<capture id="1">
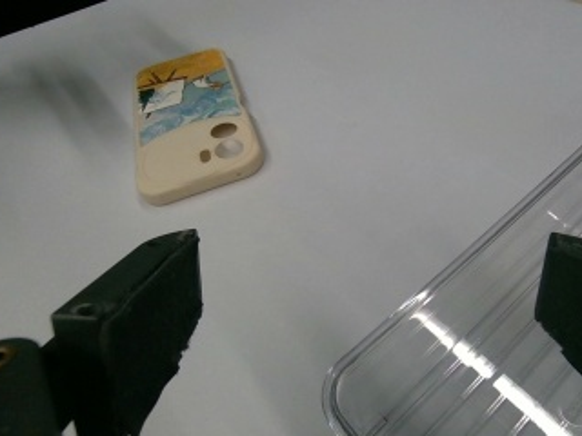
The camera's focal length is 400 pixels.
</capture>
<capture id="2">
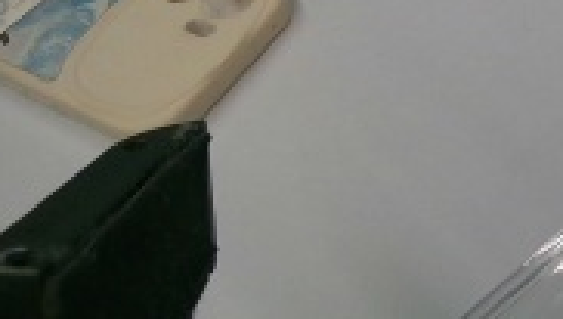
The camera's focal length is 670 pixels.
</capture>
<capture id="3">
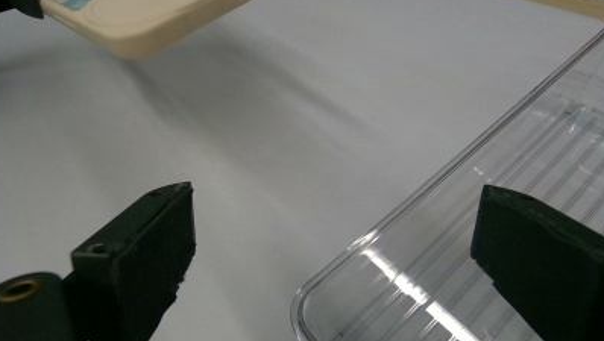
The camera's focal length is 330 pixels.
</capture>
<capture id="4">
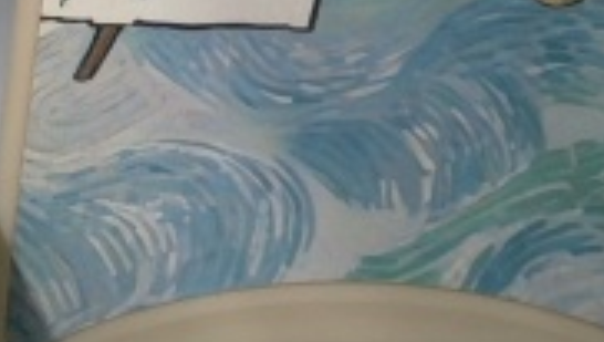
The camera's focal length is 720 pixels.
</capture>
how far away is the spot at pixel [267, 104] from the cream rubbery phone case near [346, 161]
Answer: 0.4 inches
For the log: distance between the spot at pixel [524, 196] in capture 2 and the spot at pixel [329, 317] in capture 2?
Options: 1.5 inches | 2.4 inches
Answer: 2.4 inches
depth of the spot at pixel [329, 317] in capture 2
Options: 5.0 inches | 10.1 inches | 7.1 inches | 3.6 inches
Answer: 7.1 inches
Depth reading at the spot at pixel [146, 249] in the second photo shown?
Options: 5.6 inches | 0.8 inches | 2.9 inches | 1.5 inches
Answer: 2.9 inches
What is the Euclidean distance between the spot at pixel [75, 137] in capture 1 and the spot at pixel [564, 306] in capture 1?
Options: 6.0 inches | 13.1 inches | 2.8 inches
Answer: 13.1 inches
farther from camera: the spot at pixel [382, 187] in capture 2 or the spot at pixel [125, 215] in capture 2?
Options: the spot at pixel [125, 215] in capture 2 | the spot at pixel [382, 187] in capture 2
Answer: the spot at pixel [382, 187] in capture 2
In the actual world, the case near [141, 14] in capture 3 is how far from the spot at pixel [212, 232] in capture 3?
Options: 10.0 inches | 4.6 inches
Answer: 4.6 inches
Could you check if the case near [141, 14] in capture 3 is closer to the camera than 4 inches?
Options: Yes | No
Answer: No
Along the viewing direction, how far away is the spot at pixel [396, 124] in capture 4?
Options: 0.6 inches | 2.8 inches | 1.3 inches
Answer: 2.8 inches
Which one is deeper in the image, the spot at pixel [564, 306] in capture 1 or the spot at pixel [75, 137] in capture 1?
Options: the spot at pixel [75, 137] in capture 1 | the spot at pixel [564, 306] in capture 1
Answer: the spot at pixel [75, 137] in capture 1
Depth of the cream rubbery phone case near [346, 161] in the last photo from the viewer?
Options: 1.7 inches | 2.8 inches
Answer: 2.8 inches
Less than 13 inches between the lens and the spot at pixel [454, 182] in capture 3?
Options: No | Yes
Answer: Yes
